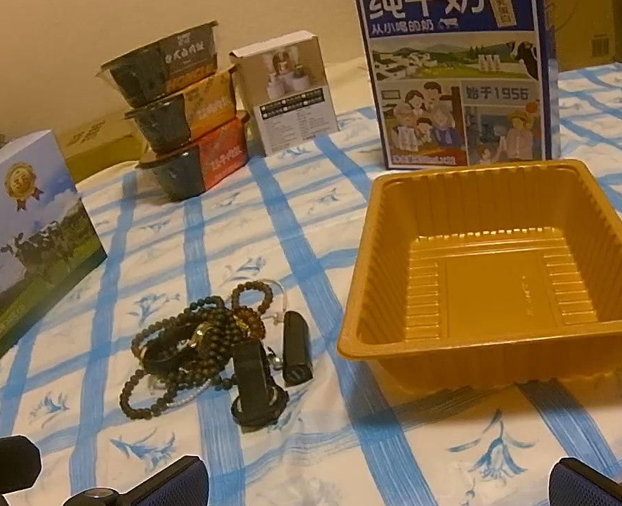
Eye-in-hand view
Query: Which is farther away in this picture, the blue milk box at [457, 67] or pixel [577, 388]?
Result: The blue milk box at [457, 67]
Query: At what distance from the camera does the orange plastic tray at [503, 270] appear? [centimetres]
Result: Approx. 44.8 centimetres
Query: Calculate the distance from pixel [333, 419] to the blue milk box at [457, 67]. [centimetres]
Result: Approx. 43.8 centimetres
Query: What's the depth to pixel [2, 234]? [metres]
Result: Approx. 0.567 metres
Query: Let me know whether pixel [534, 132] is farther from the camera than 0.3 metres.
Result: Yes
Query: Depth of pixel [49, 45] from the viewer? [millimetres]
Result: Approx. 1209 millimetres
